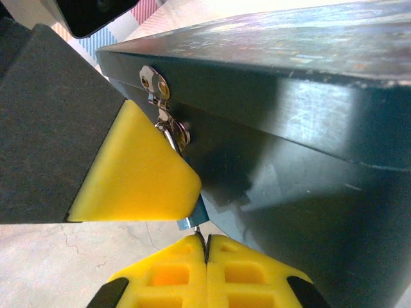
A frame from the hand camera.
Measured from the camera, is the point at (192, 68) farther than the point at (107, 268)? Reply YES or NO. NO
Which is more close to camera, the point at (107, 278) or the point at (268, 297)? point at (268, 297)
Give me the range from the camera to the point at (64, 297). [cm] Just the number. 20.5
